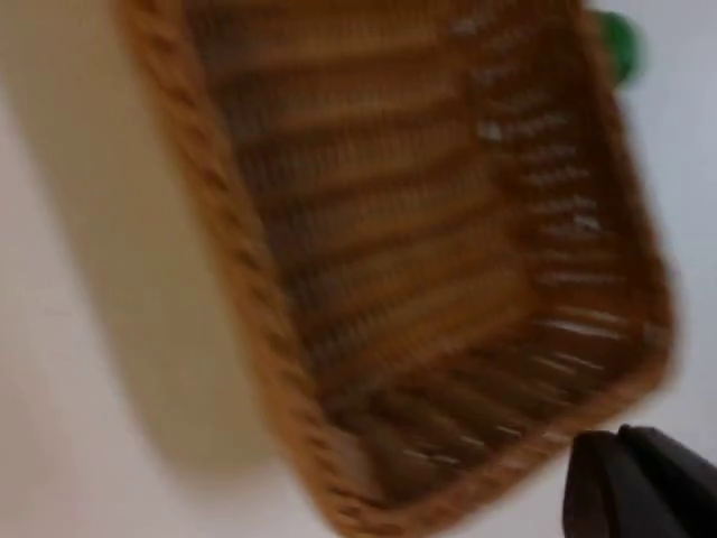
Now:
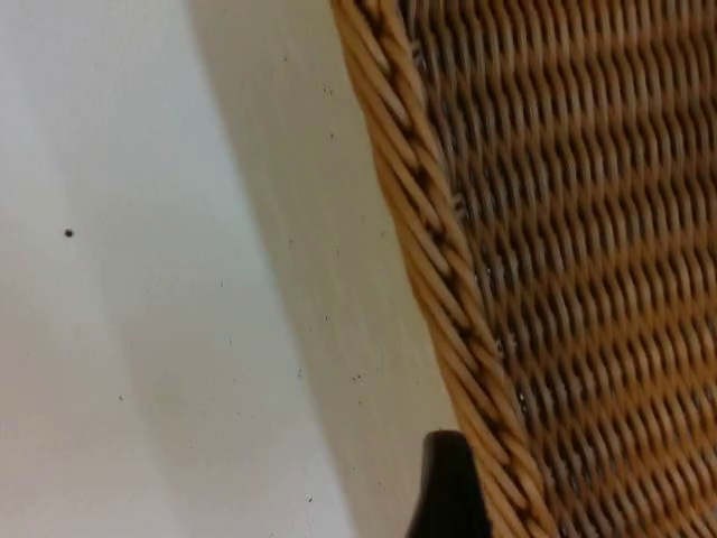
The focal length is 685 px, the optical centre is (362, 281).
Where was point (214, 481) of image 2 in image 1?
out of view
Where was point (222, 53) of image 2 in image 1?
out of view
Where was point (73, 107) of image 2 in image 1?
out of view
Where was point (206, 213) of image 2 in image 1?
out of view
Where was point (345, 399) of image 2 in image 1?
[123, 220]
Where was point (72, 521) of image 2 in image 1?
out of view
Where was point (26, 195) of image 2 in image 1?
out of view
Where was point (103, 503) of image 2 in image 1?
out of view
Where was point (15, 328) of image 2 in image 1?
out of view
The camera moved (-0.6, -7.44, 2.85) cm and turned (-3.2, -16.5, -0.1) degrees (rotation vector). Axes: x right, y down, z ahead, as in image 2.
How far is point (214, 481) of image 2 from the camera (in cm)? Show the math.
Same point in image 1: out of view, so can't triangulate
Depth by eye ≈ 21.6 cm
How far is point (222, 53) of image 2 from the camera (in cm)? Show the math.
Same point in image 1: out of view, so can't triangulate
Depth by eye ≈ 21.9 cm
